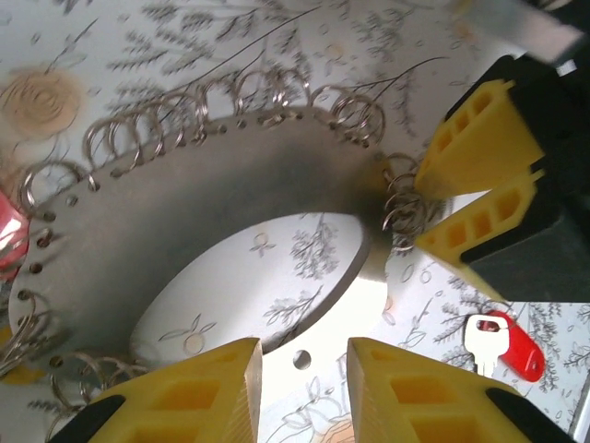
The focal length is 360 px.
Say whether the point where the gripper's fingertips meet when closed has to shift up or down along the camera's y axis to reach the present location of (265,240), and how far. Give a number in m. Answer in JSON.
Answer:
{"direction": "up", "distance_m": 0.026}

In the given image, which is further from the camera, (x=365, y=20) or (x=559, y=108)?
(x=365, y=20)

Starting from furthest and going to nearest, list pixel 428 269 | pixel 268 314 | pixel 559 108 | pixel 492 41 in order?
pixel 492 41, pixel 428 269, pixel 268 314, pixel 559 108

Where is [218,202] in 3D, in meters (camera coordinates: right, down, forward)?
(-0.036, -0.009, 0.160)

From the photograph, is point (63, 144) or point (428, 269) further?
point (428, 269)

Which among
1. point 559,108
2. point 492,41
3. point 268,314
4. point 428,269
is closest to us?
point 559,108

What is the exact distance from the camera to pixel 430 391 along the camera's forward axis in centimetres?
7.2

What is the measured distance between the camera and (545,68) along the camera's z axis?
0.434 ft

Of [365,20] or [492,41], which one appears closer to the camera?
[365,20]

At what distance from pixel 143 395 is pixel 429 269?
6.29 inches

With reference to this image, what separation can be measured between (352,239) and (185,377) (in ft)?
0.395

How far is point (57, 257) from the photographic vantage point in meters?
0.138

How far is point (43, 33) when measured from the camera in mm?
148

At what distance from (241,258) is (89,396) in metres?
0.077

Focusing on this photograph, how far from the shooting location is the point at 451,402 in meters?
0.062

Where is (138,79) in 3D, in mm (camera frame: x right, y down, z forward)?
(-70, -63, 157)

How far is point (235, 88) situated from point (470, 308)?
0.553 feet

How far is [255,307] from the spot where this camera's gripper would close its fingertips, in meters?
0.068

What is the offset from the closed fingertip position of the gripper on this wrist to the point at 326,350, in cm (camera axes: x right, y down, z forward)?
(1.1, 2.5, 7.2)

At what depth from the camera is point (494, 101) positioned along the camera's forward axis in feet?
0.472

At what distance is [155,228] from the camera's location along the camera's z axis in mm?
150

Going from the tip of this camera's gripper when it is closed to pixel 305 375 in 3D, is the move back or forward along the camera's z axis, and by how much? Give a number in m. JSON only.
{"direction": "forward", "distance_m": 0.068}

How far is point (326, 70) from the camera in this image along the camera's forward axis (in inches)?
7.43

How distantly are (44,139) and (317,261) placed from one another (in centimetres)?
12.6

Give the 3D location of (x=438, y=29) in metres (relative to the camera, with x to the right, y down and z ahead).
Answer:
(0.086, -0.119, 0.219)

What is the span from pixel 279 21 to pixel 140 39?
6.9cm

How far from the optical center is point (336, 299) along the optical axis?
17.1cm
